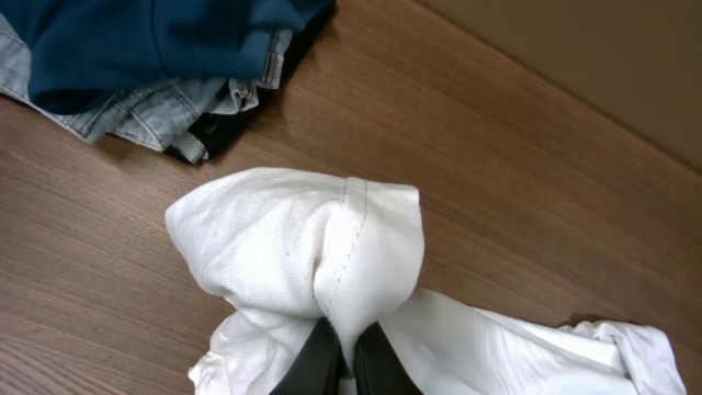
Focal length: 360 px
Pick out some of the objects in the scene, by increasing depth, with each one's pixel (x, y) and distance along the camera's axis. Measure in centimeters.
1. dark blue garment: [85, 53]; 24.6 cm
2. light blue denim garment: [159, 116]; 29.6 cm
3. black garment: [216, 132]; 32.8 cm

